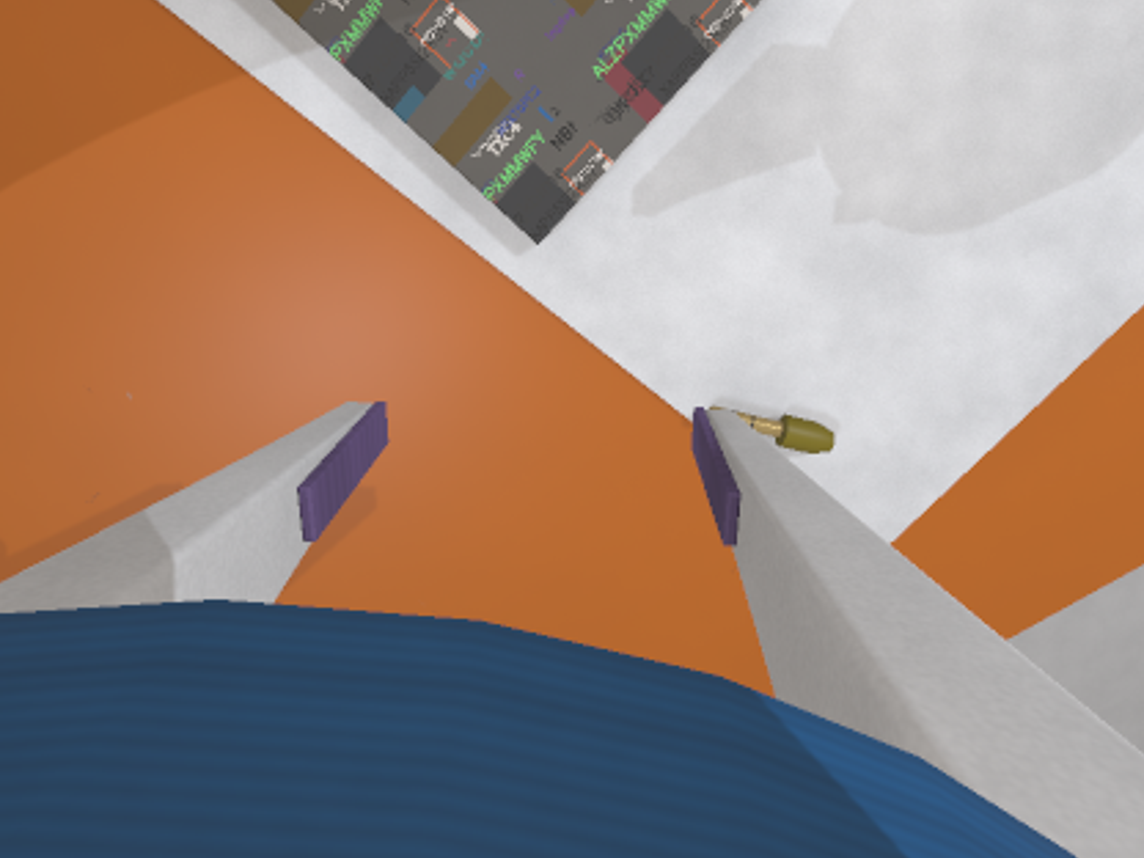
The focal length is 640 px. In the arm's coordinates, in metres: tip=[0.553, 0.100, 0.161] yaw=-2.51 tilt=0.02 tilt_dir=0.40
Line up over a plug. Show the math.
Plug: at (793, 433)
Where the gripper would land: (573, 303)
Offset right in the image ≈ 0.086 m
Offset up in the image ≈ -0.045 m
Image right, in the arm's axes = (cos(yaw), sin(yaw)) = (cos(-2.51), sin(-2.51)) = (-0.807, -0.590)
Image up, in the arm's axes = (-sin(yaw), cos(yaw)) = (0.590, -0.807)
Move = offset right * image right + offset up * image up = 0.086 * (-0.807, -0.590) + (-0.045) * (0.590, -0.807) = (-0.096, -0.014) m
Goal = tip + move = (0.553, 0.100) + (-0.096, -0.014) = (0.457, 0.086) m
Distance to move = sqrt((-0.096)^2 + (-0.014)^2) = 0.097 m
Already lined up (within 0.02 m)? 0.097 >= 0.02, so no
